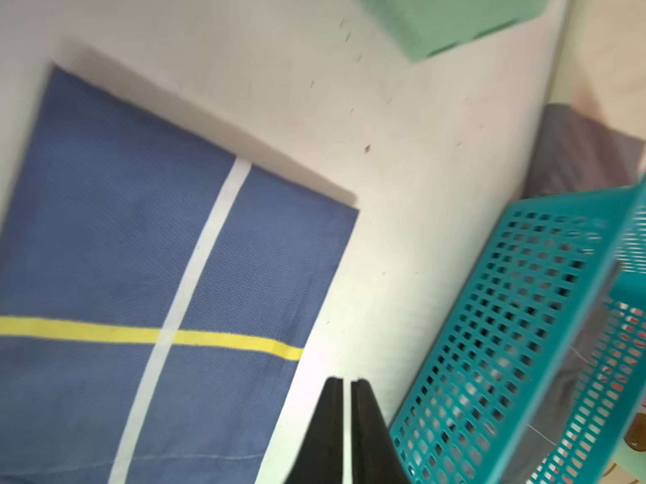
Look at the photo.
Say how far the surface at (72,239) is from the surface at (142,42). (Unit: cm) 9.4
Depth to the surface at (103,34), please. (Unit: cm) 13.1
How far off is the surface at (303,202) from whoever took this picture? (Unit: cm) 18.5
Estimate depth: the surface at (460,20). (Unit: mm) 141
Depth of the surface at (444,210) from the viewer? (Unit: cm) 23.7
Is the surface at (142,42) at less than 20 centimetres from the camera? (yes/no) Yes.
